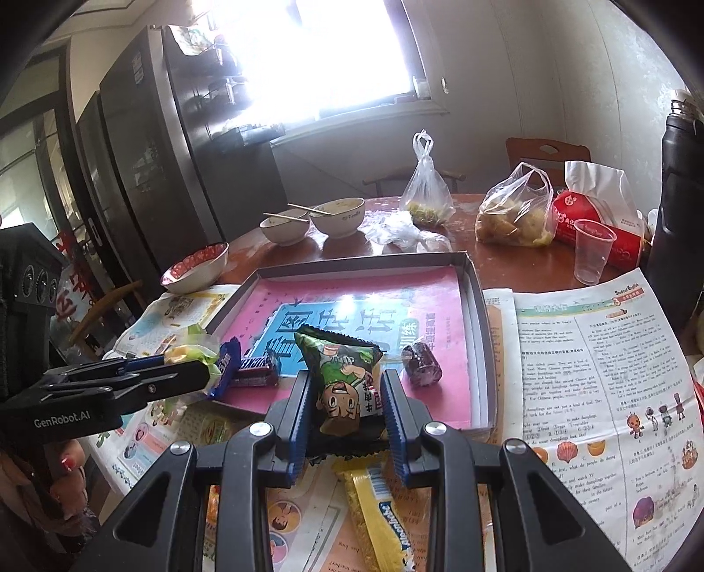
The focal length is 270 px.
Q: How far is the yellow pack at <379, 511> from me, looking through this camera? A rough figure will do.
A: 5 inches
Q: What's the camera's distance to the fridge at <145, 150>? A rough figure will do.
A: 27 inches
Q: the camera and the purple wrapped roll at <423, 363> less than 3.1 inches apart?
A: No
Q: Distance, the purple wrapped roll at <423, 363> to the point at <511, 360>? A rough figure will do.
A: 4 inches
